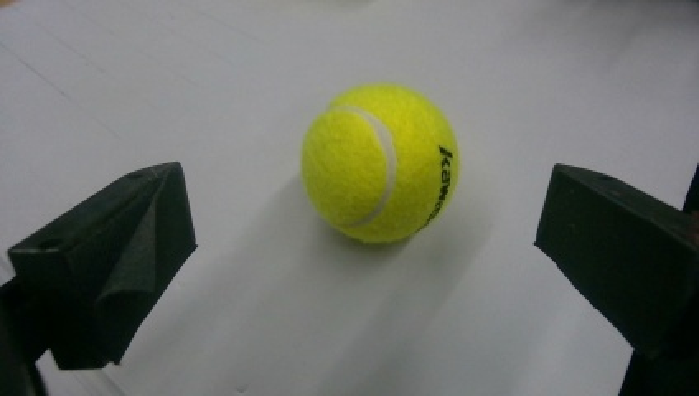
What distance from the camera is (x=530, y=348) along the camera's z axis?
5.67 inches

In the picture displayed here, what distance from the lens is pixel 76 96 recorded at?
23.9cm

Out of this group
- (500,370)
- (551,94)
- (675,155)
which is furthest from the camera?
(551,94)

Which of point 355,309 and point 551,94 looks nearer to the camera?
point 355,309

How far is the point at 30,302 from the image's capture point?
0.055 metres

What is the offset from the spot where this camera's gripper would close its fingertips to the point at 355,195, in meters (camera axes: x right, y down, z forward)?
(-0.003, 0.004, 0.022)

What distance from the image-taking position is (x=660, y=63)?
23.9cm

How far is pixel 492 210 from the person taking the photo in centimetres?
18.1

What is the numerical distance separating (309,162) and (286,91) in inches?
4.52

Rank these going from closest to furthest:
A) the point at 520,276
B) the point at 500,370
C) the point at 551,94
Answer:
the point at 500,370 < the point at 520,276 < the point at 551,94

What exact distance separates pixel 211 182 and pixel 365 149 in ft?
0.352

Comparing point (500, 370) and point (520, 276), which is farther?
point (520, 276)

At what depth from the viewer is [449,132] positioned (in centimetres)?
14.1

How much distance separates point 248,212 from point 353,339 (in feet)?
0.273

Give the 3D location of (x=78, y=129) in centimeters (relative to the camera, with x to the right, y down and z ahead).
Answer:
(-17.0, -4.3, 22.2)

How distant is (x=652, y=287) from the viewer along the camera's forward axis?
63 millimetres

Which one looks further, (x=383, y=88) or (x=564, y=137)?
(x=564, y=137)

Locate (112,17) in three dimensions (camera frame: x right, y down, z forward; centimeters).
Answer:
(-19.6, -15.0, 29.3)

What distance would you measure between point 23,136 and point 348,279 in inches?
8.76

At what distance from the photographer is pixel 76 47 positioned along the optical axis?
27.1 centimetres

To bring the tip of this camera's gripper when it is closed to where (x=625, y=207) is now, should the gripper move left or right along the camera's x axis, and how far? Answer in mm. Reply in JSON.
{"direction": "right", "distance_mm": 48}

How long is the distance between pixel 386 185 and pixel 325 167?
24 millimetres

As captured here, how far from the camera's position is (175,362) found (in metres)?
0.146

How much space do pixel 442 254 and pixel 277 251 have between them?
78mm

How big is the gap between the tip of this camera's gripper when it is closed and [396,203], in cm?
2.6

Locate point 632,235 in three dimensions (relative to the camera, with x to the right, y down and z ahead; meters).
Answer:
(0.053, 0.007, 0.066)

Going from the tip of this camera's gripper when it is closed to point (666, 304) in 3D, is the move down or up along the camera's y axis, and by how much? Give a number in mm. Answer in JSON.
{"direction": "down", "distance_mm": 23}
